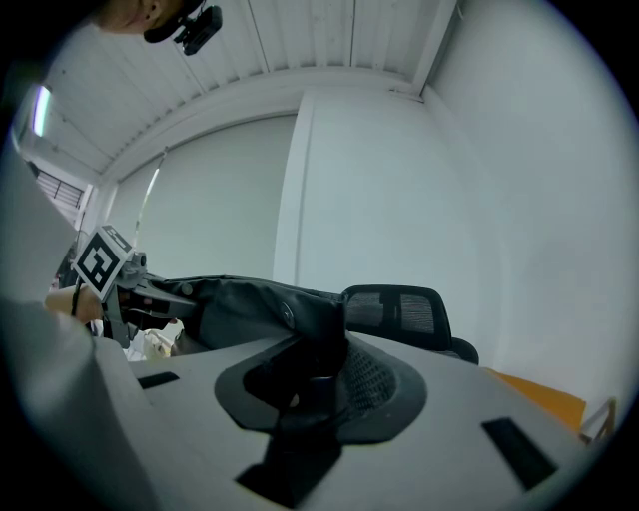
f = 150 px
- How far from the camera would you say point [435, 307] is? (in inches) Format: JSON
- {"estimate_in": 14}
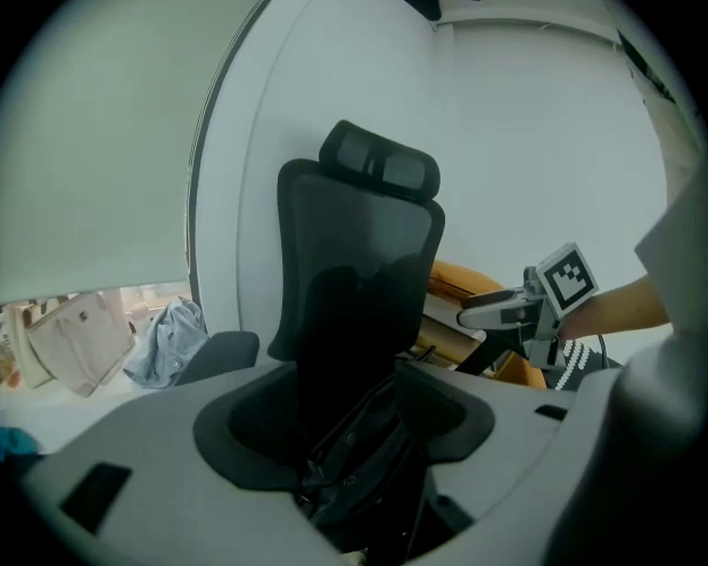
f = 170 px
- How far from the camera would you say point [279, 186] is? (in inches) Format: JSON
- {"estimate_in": 14}
